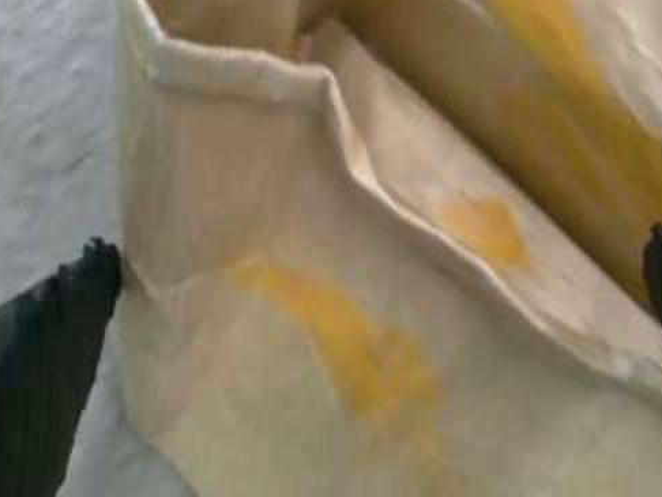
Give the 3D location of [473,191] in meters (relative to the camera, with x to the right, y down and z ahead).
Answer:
(0.035, -0.010, 0.163)

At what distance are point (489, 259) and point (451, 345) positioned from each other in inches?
0.73

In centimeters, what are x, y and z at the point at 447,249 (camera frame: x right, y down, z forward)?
(2.7, 0.0, 15.2)

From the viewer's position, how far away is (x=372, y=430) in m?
0.149

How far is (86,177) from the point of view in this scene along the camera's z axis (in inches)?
6.11

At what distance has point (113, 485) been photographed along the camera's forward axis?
0.461ft

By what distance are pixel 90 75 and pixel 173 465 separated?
7.3 cm

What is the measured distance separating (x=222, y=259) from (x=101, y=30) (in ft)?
0.180

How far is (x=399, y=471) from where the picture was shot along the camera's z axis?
0.483 ft

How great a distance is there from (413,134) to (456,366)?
44 mm

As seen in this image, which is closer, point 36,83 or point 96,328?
point 96,328

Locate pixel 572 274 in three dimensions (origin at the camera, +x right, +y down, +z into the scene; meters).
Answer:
(0.059, 0.005, 0.161)

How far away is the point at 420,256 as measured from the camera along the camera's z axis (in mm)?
154

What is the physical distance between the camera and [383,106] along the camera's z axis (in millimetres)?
164

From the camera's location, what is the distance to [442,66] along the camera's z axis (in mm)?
159

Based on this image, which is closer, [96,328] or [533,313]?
[96,328]

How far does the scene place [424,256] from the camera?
0.506ft

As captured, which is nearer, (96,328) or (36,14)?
(96,328)

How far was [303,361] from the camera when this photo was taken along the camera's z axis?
150mm

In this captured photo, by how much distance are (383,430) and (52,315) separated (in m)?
0.075
